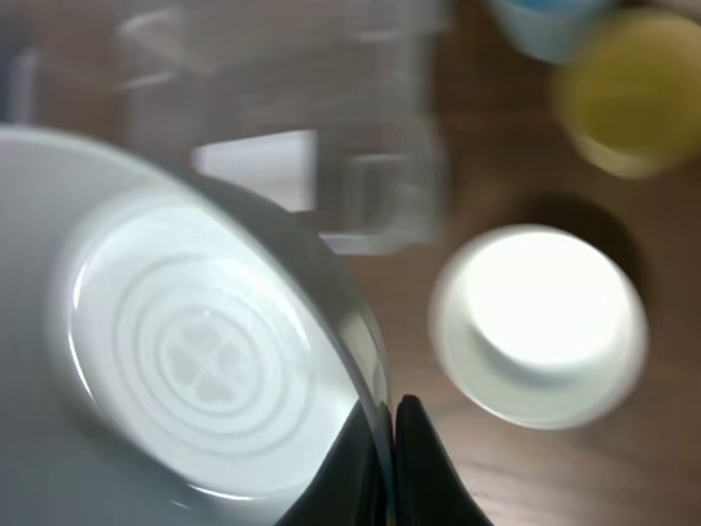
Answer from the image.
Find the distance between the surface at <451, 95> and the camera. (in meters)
around 0.356 meters
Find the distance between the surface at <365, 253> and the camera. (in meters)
around 0.380 meters
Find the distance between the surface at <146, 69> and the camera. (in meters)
around 0.497 meters
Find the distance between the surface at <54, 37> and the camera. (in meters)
around 0.565 meters
